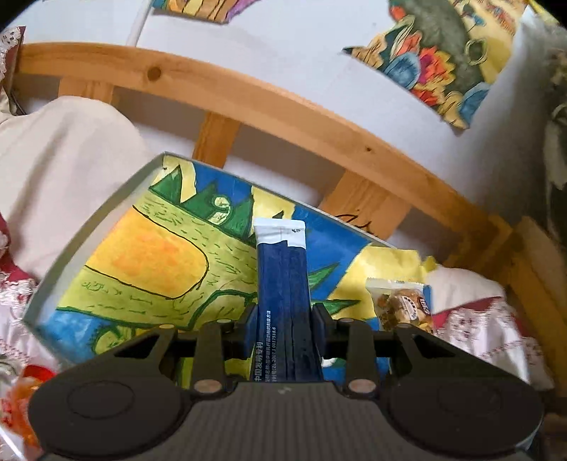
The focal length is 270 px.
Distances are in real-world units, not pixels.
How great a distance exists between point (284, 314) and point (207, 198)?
191mm

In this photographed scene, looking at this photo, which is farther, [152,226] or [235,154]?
[235,154]

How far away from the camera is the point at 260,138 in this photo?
307 mm

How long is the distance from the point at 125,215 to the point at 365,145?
0.290 metres

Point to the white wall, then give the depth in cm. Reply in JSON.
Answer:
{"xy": [276, 46], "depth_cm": 27.8}

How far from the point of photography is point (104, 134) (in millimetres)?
236

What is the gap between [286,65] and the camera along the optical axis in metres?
0.294

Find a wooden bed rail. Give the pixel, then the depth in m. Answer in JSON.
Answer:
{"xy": [284, 103], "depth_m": 0.269}

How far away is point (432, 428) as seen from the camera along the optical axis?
0.039m

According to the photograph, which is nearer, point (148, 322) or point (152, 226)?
point (148, 322)

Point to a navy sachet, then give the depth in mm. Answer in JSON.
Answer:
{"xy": [282, 284], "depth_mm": 163}

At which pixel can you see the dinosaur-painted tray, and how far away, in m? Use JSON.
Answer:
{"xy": [106, 209], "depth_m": 0.217}

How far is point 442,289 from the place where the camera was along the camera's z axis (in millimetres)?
298

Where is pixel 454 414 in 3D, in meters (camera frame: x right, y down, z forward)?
(0.039, 0.038, 0.041)

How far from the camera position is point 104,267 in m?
0.207

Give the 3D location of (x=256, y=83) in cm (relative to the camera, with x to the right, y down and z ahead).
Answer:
(-3.3, -18.5, 25.7)

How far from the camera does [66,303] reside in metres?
0.172

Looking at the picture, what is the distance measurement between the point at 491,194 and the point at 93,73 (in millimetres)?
697

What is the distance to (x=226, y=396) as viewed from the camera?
56 millimetres

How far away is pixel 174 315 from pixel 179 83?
10.17 inches

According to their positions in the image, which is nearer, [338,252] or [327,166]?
[338,252]
